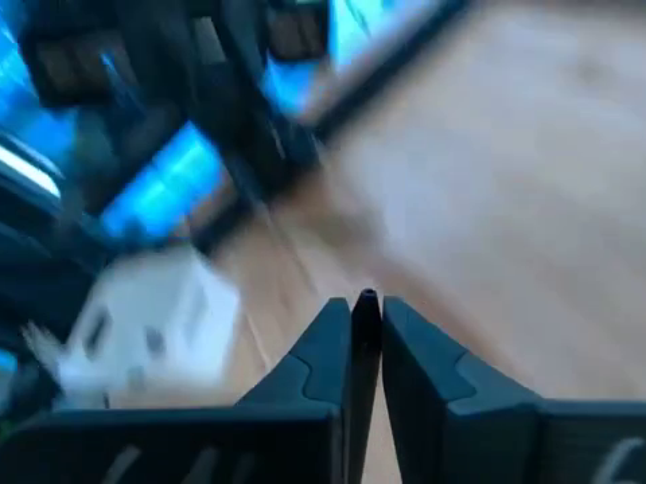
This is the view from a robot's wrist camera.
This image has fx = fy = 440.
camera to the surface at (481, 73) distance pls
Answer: Roughly 46.7 cm.
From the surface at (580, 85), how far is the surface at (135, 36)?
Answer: 36.3 cm
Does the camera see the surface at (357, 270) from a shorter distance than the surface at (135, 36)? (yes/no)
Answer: No.
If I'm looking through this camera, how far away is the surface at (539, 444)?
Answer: Roughly 3.7 cm from the viewpoint.
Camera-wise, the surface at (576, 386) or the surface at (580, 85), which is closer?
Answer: Going with the surface at (576, 386).
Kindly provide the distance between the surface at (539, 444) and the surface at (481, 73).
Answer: ~49.8 cm
